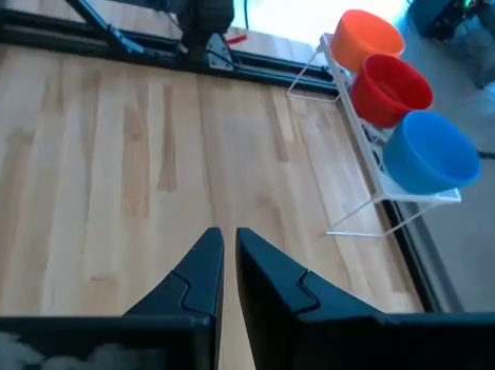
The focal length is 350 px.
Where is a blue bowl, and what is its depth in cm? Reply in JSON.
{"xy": [427, 168], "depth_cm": 43.0}
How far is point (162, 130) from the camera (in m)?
0.606
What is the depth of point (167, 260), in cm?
48.6
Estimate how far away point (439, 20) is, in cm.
308.2
